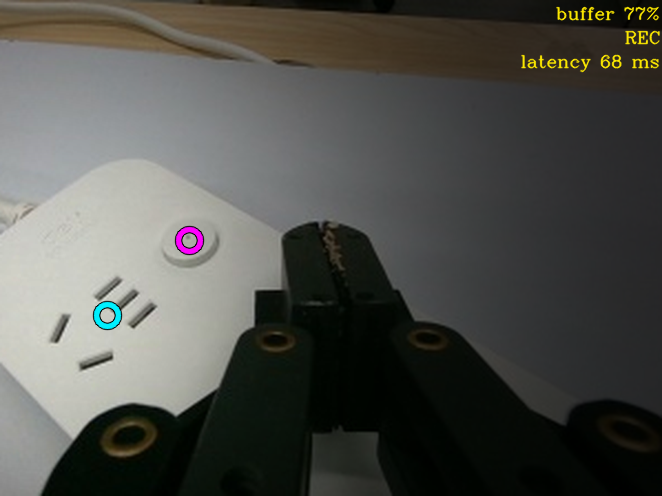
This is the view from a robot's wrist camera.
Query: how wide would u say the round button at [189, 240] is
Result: 0.6 in
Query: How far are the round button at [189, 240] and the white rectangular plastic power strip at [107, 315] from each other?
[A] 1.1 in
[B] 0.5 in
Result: [A] 1.1 in
